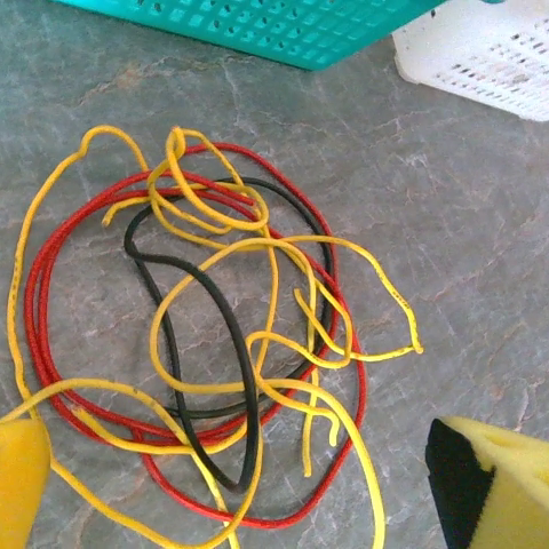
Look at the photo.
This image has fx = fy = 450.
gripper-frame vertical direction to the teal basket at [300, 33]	up
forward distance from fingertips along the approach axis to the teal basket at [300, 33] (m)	0.207
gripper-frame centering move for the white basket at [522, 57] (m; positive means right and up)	(0.189, 0.073)
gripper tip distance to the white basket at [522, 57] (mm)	331
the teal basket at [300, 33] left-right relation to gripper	right
